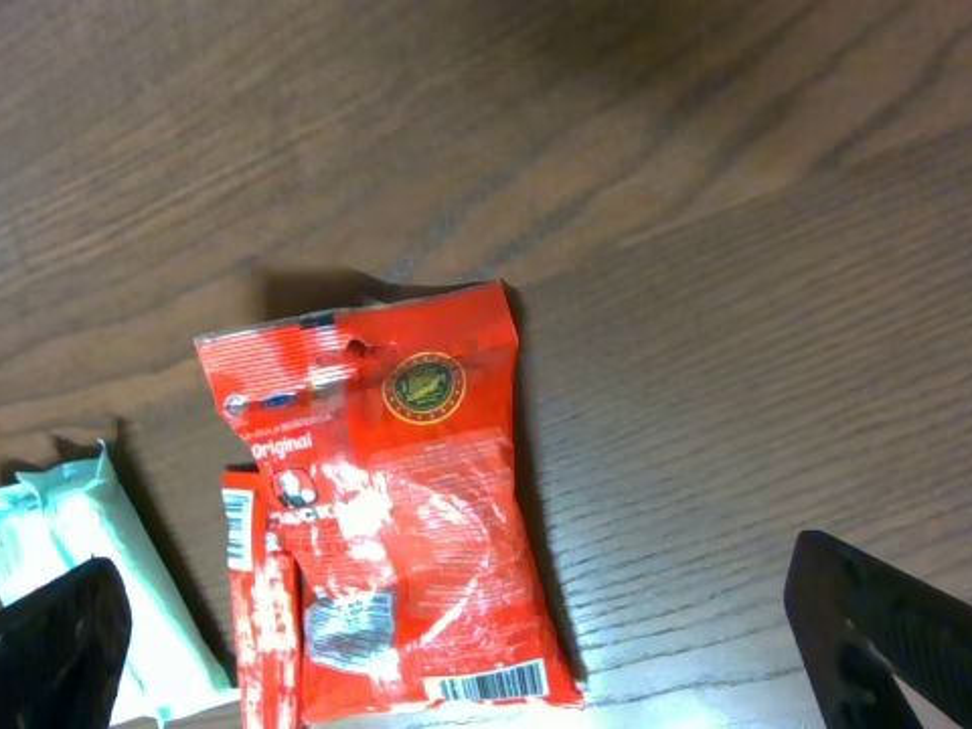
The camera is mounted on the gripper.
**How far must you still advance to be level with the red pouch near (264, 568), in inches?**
roughly 5.4in

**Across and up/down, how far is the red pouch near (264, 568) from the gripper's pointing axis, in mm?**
left: 73mm; down: 118mm

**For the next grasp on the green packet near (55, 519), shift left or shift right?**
left

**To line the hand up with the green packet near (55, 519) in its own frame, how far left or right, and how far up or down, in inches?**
left: 6.4in; down: 4.0in

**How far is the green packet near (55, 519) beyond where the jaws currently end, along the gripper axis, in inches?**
roughly 5.8in

